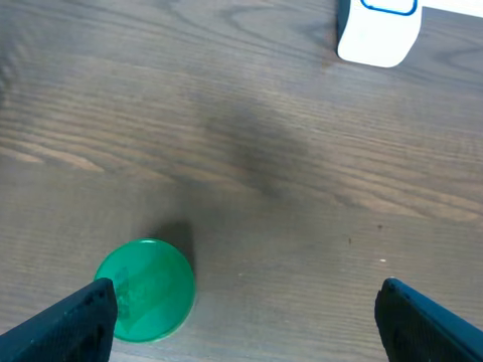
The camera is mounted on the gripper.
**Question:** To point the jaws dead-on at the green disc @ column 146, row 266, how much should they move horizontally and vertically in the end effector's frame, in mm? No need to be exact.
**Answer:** 63 millimeters to the left and 72 millimeters down

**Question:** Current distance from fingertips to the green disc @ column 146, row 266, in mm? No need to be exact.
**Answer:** 135 millimeters

